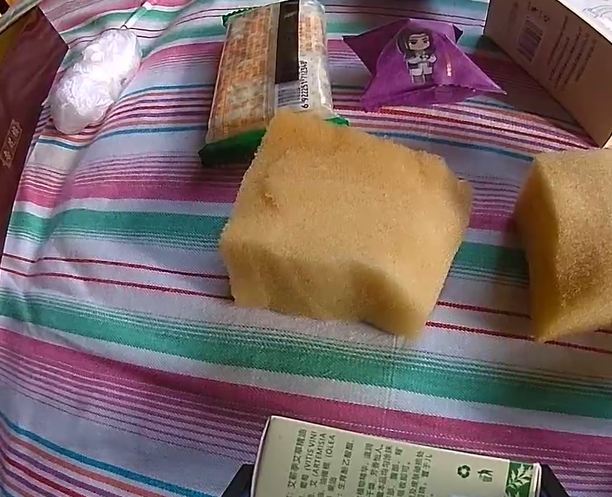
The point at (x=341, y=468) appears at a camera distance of 9.0 cm.
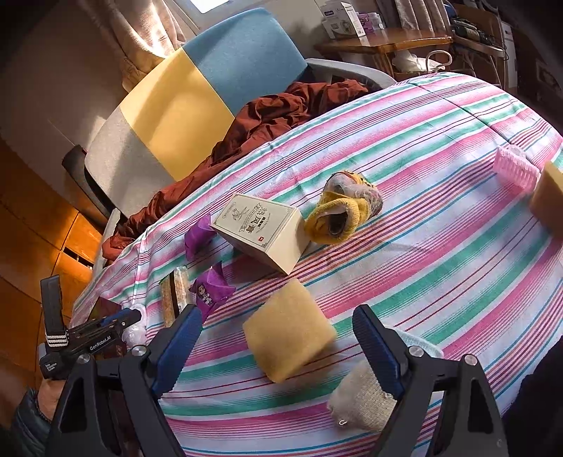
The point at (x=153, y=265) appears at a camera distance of 34.4 cm.
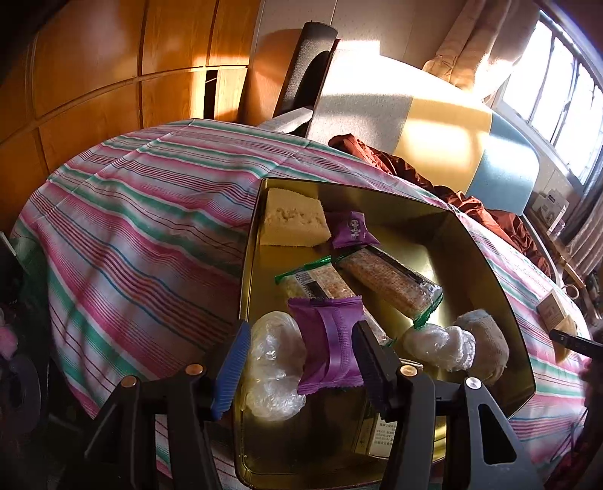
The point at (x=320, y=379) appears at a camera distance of 11.6 cm.
